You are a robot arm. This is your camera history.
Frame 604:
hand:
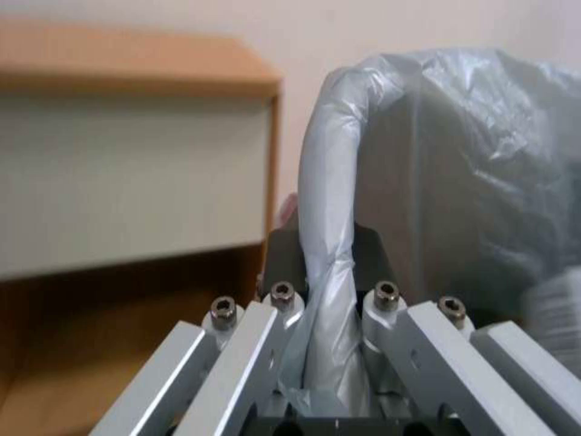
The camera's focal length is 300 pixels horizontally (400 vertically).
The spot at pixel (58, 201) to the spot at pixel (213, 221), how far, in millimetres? It comes to 154 millimeters.
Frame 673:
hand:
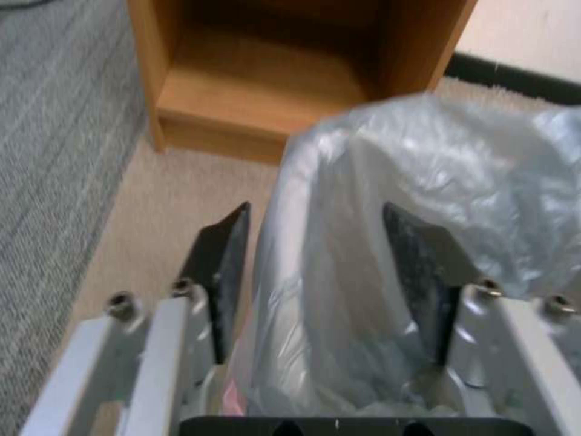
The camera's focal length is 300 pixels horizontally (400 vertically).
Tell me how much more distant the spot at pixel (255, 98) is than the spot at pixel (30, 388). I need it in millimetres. My estimate is 177 millimeters.
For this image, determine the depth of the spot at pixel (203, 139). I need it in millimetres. Close to 469 millimeters.
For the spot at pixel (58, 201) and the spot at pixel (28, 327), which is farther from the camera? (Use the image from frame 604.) It would be the spot at pixel (28, 327).
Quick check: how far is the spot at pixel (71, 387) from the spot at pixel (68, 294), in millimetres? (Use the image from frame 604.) That's roughly 180 millimeters.
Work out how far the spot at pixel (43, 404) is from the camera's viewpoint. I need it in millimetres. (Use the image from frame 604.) About 428 millimeters.
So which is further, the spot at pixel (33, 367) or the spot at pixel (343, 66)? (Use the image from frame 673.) The spot at pixel (343, 66) is the farther one.
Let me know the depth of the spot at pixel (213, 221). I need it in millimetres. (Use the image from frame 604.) Roughly 356 millimeters from the viewpoint.
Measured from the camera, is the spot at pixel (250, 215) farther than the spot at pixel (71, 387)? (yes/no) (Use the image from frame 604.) no
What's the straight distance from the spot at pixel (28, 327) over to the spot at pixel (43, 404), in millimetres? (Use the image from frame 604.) About 123 millimeters, straight-line.
